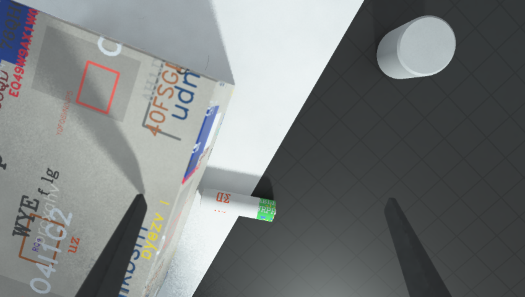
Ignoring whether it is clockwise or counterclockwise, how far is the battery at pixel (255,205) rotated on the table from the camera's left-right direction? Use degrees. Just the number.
11
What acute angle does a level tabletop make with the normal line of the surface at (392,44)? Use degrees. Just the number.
0
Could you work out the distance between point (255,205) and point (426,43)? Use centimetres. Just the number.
13.9
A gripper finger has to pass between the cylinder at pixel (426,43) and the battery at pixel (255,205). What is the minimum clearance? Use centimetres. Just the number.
11.1
